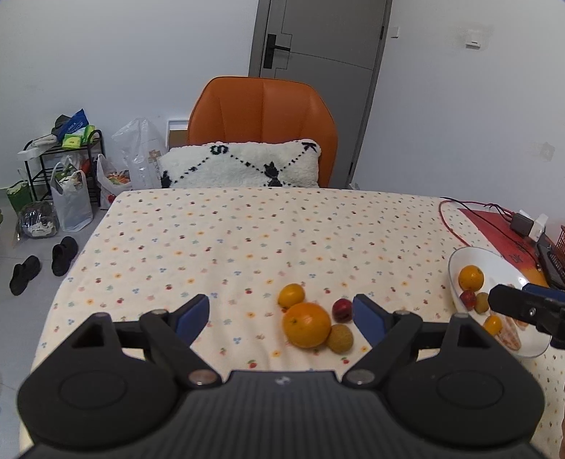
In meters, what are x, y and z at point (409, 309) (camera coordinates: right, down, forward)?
(0.149, 0.093, 0.280)

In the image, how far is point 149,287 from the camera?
0.259m

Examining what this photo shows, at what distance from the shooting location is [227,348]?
0.717 feet

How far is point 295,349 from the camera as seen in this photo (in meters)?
0.228

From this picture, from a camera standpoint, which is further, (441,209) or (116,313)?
(441,209)

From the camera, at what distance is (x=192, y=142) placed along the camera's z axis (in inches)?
27.58

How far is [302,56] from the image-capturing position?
146.2 centimetres

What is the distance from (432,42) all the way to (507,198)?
3.050 ft

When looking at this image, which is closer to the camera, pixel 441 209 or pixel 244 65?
pixel 441 209

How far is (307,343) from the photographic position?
0.215m

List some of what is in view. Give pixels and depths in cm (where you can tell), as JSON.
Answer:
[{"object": "small red fruit", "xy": [342, 309], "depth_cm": 25.1}, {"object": "white cushion", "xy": [242, 166], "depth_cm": 71.3}, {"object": "rack", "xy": [91, 163], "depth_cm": 137.3}, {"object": "orange chair", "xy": [263, 112], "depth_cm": 81.7}, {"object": "charger", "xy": [522, 224]}, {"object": "yellow-brown fruit", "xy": [340, 338], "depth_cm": 21.9}]

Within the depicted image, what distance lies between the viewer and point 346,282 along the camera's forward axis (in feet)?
1.015

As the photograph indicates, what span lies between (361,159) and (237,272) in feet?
6.053

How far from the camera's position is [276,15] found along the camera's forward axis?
1262 mm

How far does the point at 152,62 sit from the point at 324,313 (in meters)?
1.757

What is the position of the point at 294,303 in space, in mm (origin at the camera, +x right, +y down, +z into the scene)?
(12, 73, 260)

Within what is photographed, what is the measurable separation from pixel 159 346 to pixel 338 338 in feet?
0.601

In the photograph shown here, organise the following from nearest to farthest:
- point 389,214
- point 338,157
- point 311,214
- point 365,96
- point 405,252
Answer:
point 405,252, point 311,214, point 389,214, point 365,96, point 338,157
